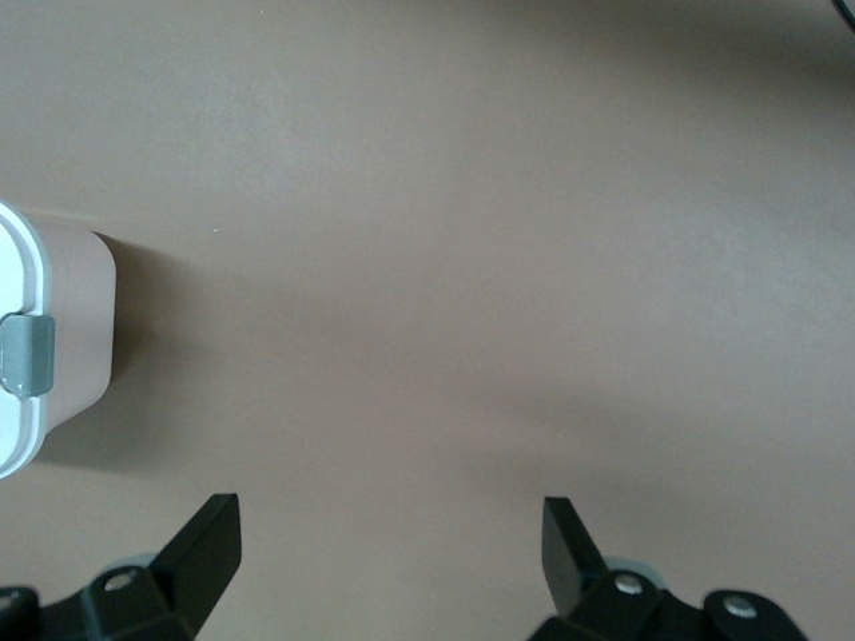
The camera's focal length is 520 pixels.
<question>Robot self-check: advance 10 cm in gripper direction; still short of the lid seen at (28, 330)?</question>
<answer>Yes</answer>
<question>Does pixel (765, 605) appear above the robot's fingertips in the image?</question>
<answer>No</answer>
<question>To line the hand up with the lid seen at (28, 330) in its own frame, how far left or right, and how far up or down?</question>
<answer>Left: 29.6 cm / up: 2.7 cm</answer>
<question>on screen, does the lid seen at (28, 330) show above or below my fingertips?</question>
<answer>Above</answer>
